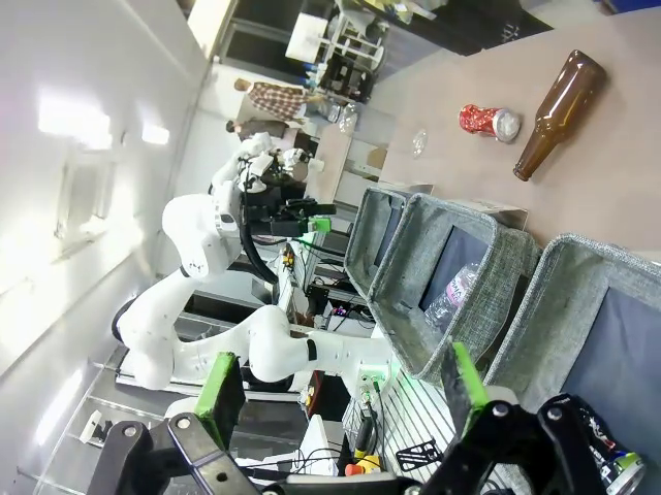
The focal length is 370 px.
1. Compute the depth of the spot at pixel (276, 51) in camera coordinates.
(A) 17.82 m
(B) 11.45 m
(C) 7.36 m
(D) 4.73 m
D
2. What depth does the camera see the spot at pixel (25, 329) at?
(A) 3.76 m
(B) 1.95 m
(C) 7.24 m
B
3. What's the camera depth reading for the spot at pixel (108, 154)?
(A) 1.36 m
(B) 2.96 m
B
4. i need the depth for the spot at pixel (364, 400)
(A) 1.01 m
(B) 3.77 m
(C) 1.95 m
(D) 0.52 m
A
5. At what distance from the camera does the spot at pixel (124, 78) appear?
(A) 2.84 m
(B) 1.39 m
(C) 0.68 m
A
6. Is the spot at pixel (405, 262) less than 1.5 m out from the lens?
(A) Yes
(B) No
A
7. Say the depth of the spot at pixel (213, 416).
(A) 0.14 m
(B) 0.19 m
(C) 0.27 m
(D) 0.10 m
D
